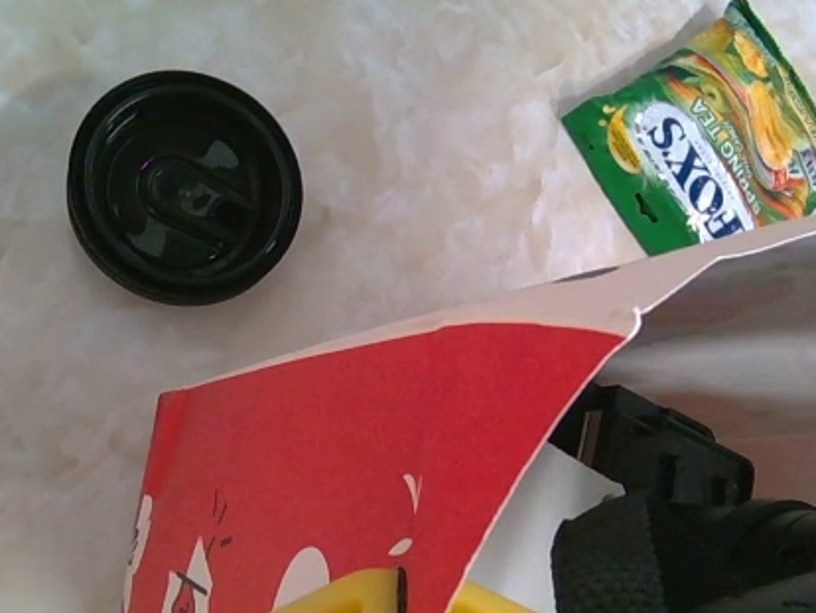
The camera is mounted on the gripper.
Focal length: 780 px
- How much jaw opening does the lid at (186,182) require?
- 8.9 cm
- From this vantage point, how far off is the snack packet?
- 41.9 cm
